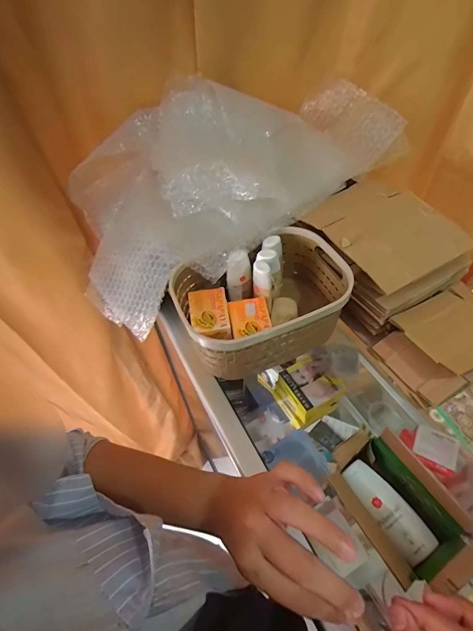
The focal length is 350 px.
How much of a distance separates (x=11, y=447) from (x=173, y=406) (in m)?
0.814

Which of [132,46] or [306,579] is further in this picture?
[132,46]

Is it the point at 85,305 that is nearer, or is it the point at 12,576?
the point at 12,576

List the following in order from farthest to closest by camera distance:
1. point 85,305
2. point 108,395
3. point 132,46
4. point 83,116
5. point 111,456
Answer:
point 108,395 → point 85,305 → point 83,116 → point 132,46 → point 111,456

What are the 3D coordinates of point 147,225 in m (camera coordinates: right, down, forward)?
(-0.128, -0.129, 0.496)

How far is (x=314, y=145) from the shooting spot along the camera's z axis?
0.565 meters

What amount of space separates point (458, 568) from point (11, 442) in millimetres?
422

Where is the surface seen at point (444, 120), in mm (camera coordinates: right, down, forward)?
(371, -347, 614)

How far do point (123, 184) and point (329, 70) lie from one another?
385mm

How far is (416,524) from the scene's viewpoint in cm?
32.2

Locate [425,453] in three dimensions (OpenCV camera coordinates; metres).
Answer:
(0.266, 0.194, 0.486)

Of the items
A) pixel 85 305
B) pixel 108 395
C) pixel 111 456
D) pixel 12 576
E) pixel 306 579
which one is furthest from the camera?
pixel 108 395

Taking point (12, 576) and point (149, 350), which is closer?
point (12, 576)

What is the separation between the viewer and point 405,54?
0.540 meters

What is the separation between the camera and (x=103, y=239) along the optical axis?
1.771 ft

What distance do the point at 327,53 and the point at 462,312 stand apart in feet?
1.475

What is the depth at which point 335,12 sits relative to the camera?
0.501 m

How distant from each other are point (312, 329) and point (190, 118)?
375mm

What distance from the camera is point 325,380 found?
59.5 cm

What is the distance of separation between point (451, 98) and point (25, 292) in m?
0.818

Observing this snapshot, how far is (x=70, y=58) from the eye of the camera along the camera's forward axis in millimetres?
337

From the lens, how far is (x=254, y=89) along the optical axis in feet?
1.887

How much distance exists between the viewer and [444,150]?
64.8 cm
